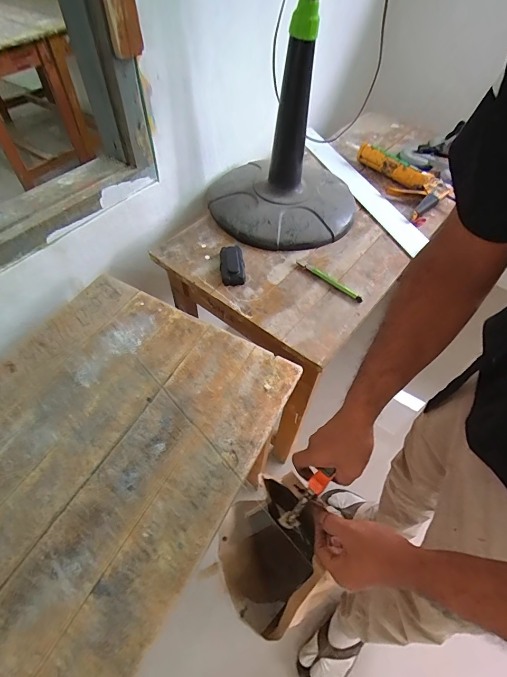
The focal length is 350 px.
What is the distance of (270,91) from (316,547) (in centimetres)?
116.9

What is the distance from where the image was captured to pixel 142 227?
89.6 centimetres

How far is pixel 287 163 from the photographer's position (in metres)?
0.85

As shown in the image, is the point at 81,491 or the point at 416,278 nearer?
the point at 416,278

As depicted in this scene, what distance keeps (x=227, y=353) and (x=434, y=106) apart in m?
1.31

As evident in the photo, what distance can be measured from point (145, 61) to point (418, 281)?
2.271 feet

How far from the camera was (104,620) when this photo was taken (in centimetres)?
41.0

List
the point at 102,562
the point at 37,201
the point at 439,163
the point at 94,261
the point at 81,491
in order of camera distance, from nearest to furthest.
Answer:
the point at 102,562
the point at 81,491
the point at 37,201
the point at 94,261
the point at 439,163

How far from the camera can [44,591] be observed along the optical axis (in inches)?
16.70

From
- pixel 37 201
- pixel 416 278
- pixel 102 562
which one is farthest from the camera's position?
pixel 37 201

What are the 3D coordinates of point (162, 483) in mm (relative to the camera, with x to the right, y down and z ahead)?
(-130, 208, 502)

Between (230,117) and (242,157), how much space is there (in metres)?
0.12

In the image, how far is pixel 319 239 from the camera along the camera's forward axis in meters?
0.85

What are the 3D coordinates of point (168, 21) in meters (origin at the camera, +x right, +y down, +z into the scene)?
(-0.169, -0.632, 0.698)

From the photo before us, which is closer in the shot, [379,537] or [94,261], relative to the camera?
[379,537]

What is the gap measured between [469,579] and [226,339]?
1.544 feet

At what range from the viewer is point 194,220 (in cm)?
103.8

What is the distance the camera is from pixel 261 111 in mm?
1048

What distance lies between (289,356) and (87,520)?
425mm

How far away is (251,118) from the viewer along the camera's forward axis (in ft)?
3.42

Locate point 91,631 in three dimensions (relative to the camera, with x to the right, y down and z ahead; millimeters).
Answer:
(-188, 338, 404)

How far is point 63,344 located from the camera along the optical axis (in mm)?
638

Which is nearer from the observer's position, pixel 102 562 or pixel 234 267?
pixel 102 562
